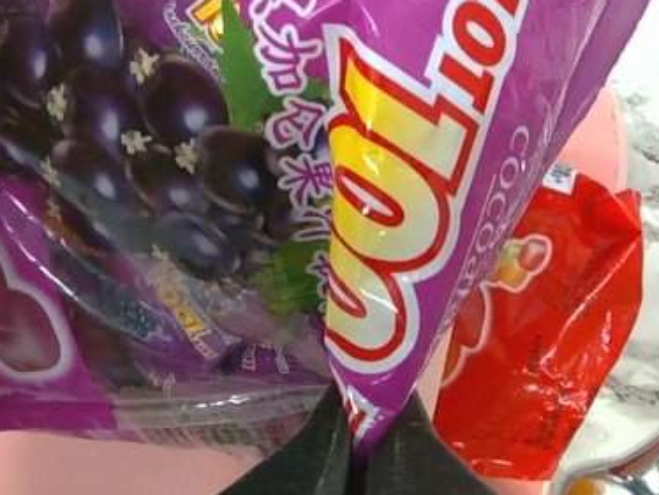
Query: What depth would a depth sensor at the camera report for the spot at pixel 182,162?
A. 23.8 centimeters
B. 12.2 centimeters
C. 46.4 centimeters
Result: B.
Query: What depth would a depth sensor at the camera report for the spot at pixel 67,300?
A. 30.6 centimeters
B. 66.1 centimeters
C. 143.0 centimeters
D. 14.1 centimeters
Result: D.
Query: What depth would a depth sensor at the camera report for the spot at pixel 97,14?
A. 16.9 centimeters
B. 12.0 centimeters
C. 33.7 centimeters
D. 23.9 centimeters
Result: B.
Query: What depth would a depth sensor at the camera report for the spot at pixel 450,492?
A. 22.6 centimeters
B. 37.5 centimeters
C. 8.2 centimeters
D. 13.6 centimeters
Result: C.
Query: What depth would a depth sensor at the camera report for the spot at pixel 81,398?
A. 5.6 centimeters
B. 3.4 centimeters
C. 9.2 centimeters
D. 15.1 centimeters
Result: D.
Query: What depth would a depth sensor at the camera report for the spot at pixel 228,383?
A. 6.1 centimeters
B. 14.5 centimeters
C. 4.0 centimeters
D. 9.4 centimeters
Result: B.
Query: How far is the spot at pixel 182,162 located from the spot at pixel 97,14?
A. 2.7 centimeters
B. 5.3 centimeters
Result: A.
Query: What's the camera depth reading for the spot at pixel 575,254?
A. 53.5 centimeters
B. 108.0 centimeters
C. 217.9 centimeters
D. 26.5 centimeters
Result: D.
